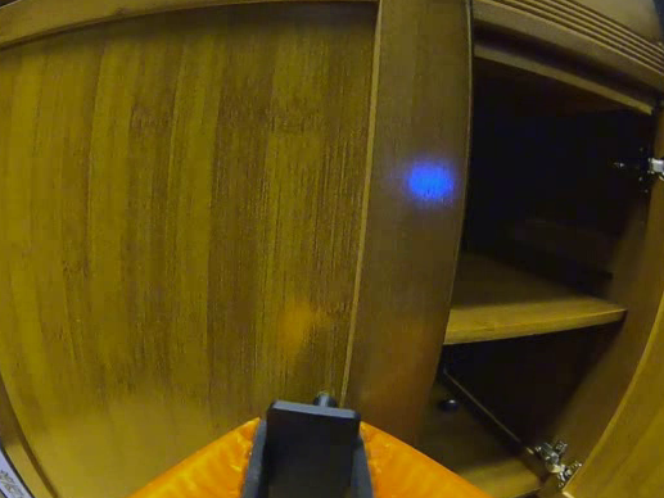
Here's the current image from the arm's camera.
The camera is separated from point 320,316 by 6.2 inches.
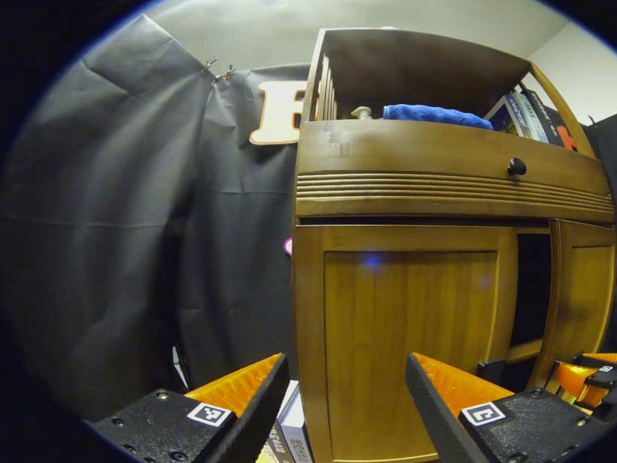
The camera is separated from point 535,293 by 8.2 inches.
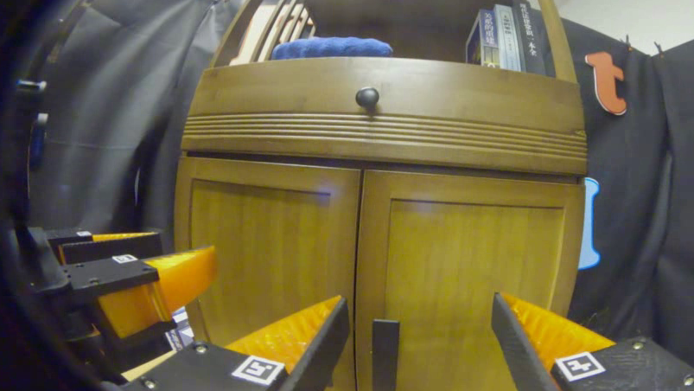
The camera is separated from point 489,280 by 10.3 inches.
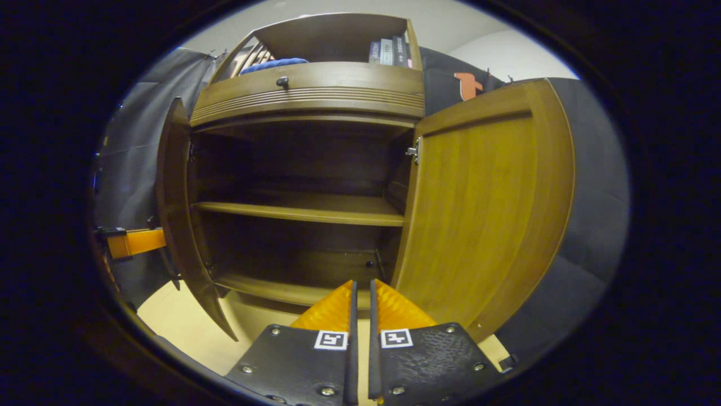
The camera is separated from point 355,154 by 24.1 inches.
